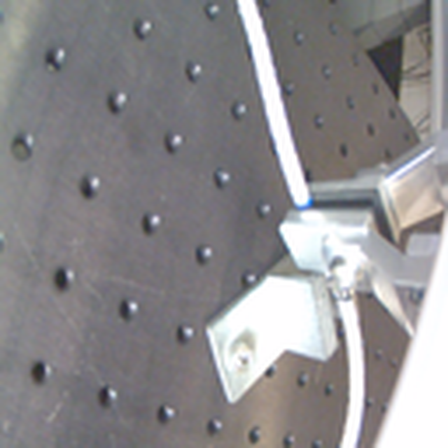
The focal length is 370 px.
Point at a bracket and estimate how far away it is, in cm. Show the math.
Pixel: (264, 337)
Edges: (215, 355), (326, 304)
Size in pixels = √((326 - 215)² + (355 - 304)²) = 122 px
True size ≈ 4.7 cm
Depth = focal length · true size / size in pixels = 370 · 4.7 / 122 = 14.3 cm
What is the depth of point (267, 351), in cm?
15.7
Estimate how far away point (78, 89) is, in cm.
11.4
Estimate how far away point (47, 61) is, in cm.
10.9
